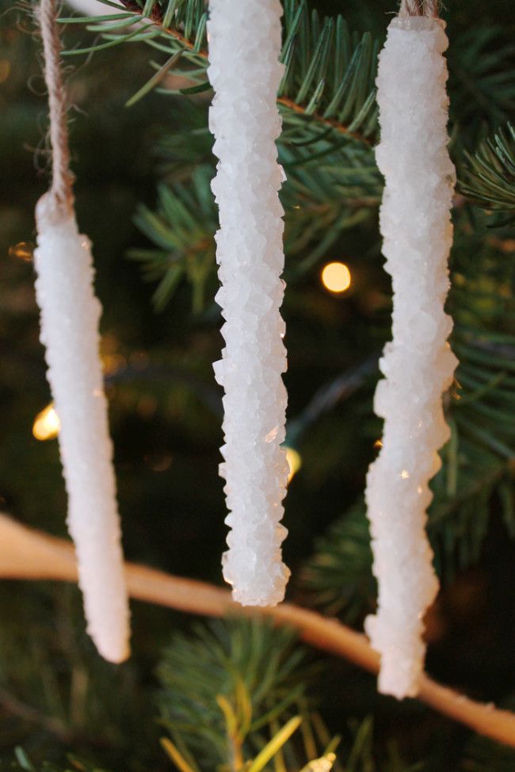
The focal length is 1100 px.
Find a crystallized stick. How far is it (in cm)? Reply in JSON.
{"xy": [413, 339], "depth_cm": 21.0}
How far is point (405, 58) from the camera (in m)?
0.197
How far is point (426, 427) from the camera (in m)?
0.217
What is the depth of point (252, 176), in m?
0.191
